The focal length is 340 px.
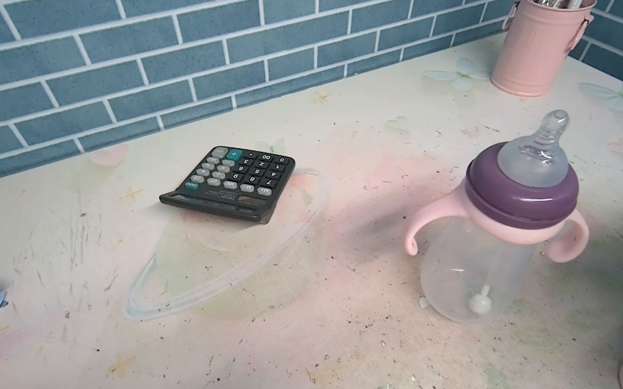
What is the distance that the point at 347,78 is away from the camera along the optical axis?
62.8 centimetres

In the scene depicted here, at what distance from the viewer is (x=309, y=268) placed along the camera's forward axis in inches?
13.79

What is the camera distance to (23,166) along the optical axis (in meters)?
0.476

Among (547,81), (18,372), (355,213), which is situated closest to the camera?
(18,372)

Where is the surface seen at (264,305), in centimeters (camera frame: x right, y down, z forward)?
(-4.6, 10.1, 32.1)

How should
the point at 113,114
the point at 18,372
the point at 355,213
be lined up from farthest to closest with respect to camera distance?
1. the point at 113,114
2. the point at 355,213
3. the point at 18,372

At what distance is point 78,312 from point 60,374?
5.6 cm

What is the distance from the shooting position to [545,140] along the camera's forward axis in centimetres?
22.5

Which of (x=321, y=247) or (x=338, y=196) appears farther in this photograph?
(x=338, y=196)

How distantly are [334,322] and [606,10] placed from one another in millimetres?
746

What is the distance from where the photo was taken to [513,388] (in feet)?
0.899

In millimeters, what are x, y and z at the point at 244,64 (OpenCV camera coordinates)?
(-109, -188, 569)

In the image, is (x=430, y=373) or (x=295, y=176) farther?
(x=295, y=176)

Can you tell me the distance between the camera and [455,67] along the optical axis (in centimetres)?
65.6

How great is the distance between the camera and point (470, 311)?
11.90 inches

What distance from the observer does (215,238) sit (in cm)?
37.5

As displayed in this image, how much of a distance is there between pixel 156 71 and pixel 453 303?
47.9 centimetres

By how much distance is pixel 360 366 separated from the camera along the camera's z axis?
11.14 inches

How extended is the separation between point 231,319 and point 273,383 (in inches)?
2.72

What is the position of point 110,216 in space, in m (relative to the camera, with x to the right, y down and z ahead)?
(-0.240, 0.026, 0.399)

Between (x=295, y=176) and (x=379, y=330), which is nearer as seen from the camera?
(x=379, y=330)

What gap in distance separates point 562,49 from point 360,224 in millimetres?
412

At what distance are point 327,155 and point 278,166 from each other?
7.9cm
